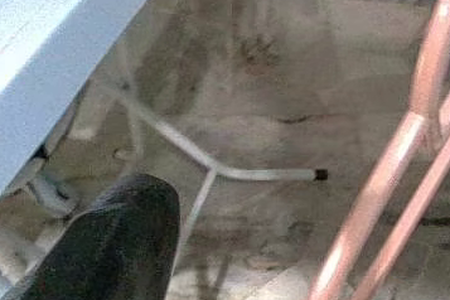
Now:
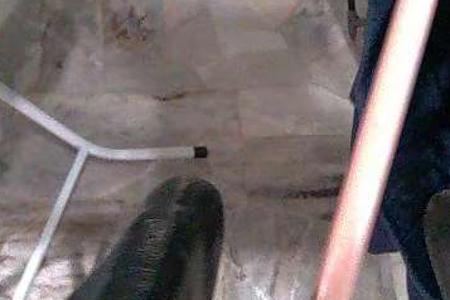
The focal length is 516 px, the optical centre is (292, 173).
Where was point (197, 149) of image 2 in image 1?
[317, 171]
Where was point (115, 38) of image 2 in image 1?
[243, 64]
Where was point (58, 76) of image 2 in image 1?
[192, 99]
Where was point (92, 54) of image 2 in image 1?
[222, 79]
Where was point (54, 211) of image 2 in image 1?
[186, 225]
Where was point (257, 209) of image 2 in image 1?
[375, 234]
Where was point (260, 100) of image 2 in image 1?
[380, 124]
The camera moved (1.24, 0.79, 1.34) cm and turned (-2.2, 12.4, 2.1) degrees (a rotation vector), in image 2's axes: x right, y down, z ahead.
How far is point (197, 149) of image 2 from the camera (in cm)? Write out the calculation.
Match in image 1: (317, 171)
Lens distortion: small
Corrected for the turn = (317, 171) rotated by (2.2, -12.4, -2.1) degrees = (204, 152)
Parallax in x = 204 - 197 = 7 px, too small to triangulate
Depth by eye ≈ 106.2 cm
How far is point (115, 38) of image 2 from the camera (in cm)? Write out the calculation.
Match in image 1: (243, 64)
Lens distortion: small
Corrected for the turn = (243, 64) rotated by (2.2, -12.4, -2.1) degrees = (120, 42)
Parallax in x = 120 - 115 = 5 px, too small to triangulate
Depth by eye ≈ 135.2 cm
